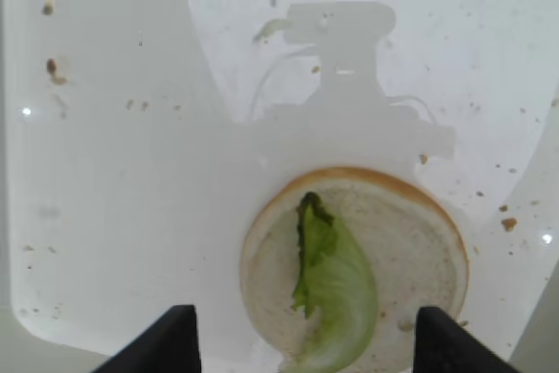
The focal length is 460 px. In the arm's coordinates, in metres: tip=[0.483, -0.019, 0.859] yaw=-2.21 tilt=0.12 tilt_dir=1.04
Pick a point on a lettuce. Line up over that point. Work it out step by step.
Lettuce: pixel (335, 297)
Going straight down, the gripper lands at: (326, 234)
Error right in the picture ≈ 0.004 m
Error up in the picture ≈ -0.027 m
Picture right, in the arm's axes = (cos(yaw), sin(yaw)) = (cos(-2.21), sin(-2.21)) = (-0.597, -0.803)
Picture up, in the arm's axes = (-sin(yaw), cos(yaw)) = (0.803, -0.597)
Move = error right × picture right + error up × picture up = 0.004 × (-0.597, -0.803) + (-0.027) × (0.803, -0.597) = (-0.024, 0.013) m
Goal = tip + move = (0.483, -0.019) + (-0.024, 0.013) = (0.459, -0.006) m
Length of the move = √((-0.024)² + 0.013²) = 0.027 m
Lined up before the move (within 0.02 m)? 0.027 ≥ 0.02, so no
